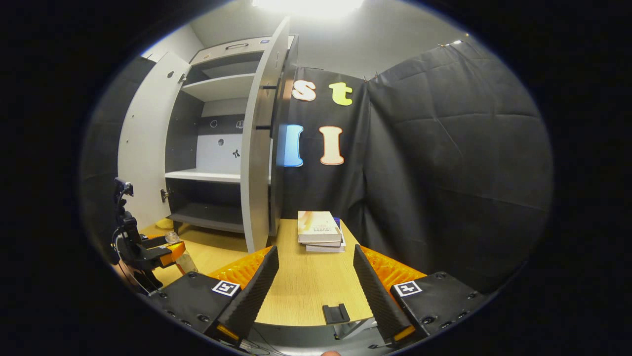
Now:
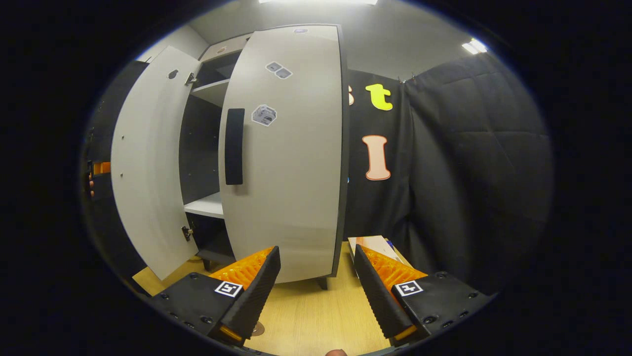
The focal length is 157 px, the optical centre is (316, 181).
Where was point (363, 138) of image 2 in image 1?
[320, 129]
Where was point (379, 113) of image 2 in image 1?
[339, 108]
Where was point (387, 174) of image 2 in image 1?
[340, 160]
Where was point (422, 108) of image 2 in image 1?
[379, 102]
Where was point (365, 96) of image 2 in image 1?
[327, 93]
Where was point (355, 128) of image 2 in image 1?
[314, 120]
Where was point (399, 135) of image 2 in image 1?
[357, 127]
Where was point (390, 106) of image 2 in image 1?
[350, 101]
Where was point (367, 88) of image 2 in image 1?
[330, 86]
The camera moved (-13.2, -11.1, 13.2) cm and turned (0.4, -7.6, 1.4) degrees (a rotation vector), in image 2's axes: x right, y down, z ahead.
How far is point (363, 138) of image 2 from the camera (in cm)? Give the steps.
Same point in image 1: (320, 129)
Lens distortion: too large to triangulate
Depth by eye ≈ 85.9 cm
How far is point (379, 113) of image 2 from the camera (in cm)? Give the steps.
Same point in image 1: (339, 108)
Lens distortion: too large to triangulate
Depth by eye ≈ 88.3 cm
